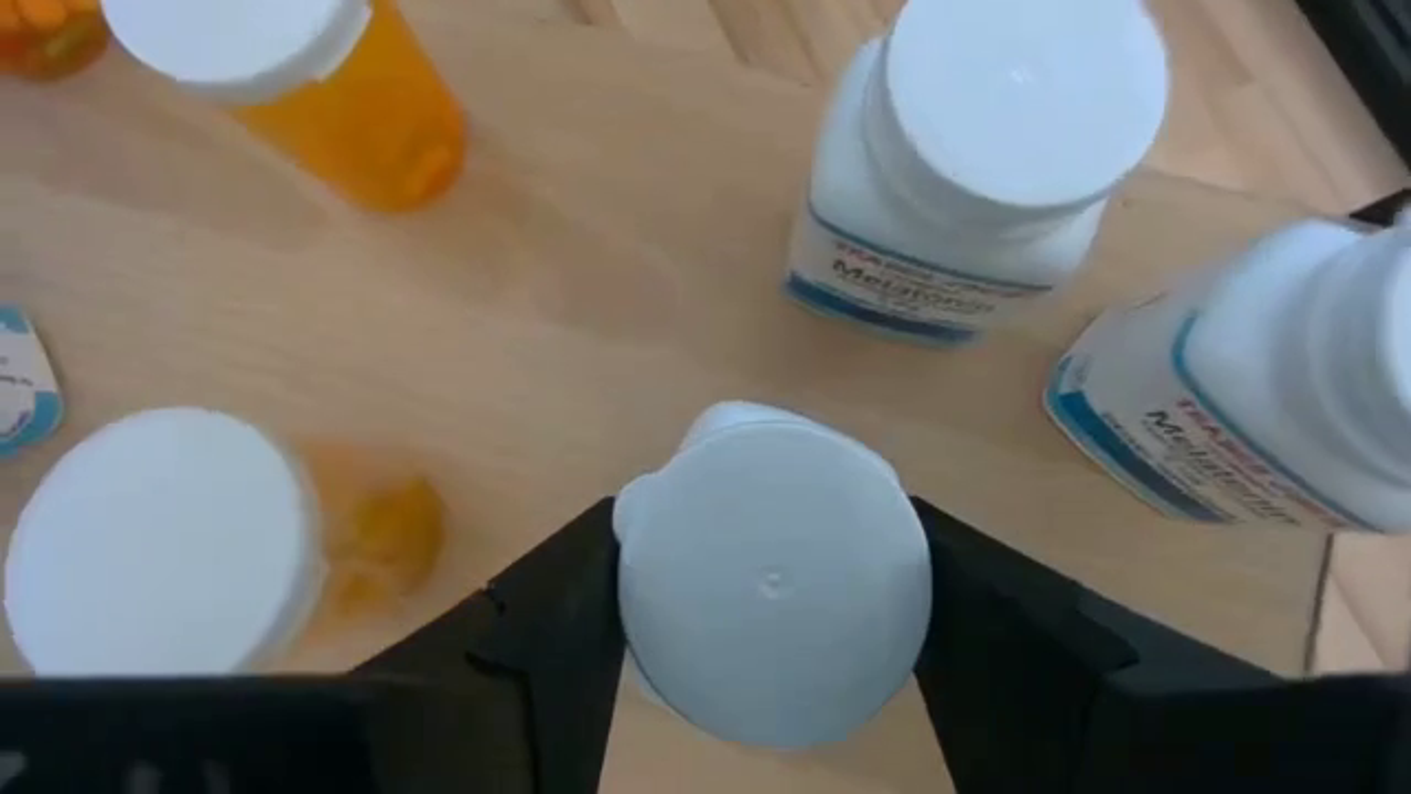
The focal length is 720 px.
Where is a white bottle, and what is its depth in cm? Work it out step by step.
Position in the image: (997, 111)
Endpoints: (832, 107), (1106, 198)
Size in pixels = √((1106 - 832)² + (198 - 107)²) = 289 px
True size ≈ 4.2 cm
Depth = focal length · true size / size in pixels = 720 · 4.2 / 289 = 10.5 cm
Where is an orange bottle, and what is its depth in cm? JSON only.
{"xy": [316, 67], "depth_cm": 12.5}
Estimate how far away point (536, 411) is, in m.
0.178
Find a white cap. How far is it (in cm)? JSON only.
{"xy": [243, 51], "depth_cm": 12.0}
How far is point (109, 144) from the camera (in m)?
0.190
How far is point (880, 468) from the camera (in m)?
0.090
